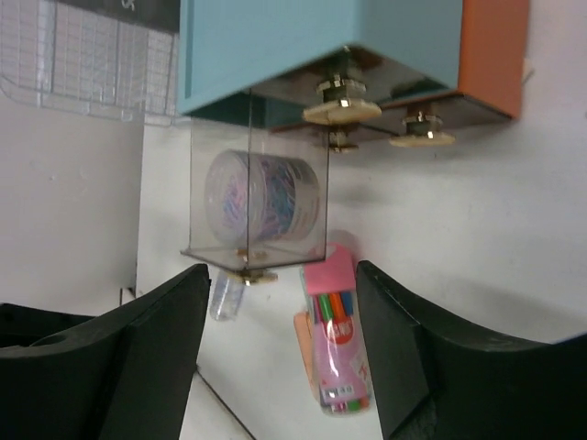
What distance separates the spot at pixel (349, 420) from the camera, in m?

0.321

What depth would a depth sensor at the camera report for the spot at pixel (74, 401), in m?

0.060

how far away is the spot at pixel (176, 375) from the camera in this shot
(in m)

0.107

